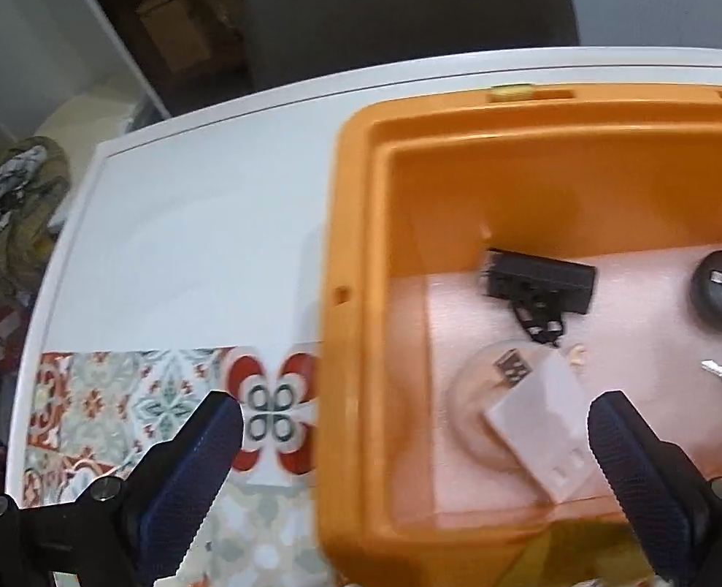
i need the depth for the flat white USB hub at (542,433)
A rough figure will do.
20cm

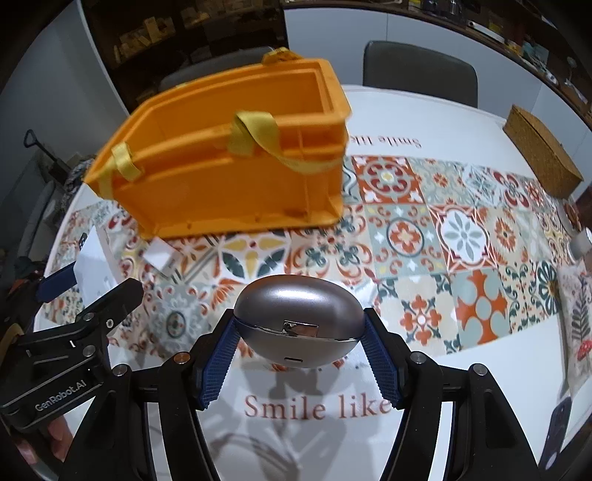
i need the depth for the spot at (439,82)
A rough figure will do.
40cm

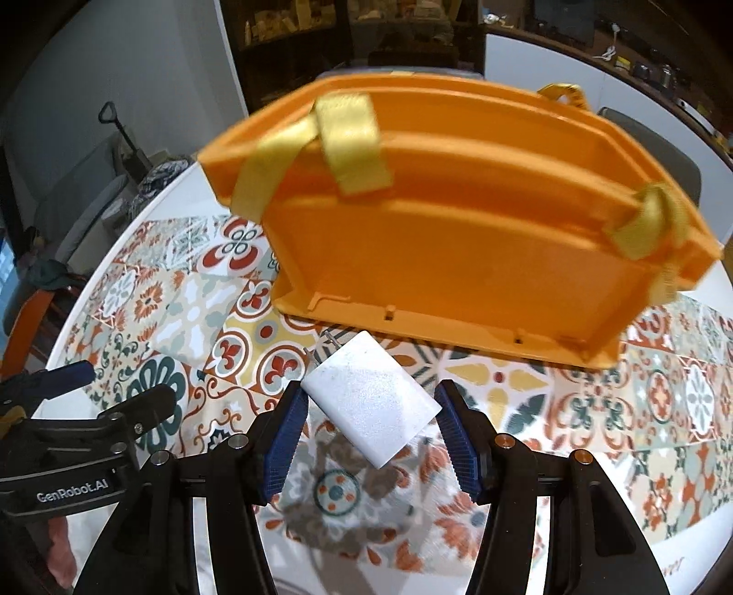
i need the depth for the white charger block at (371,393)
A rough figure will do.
10cm

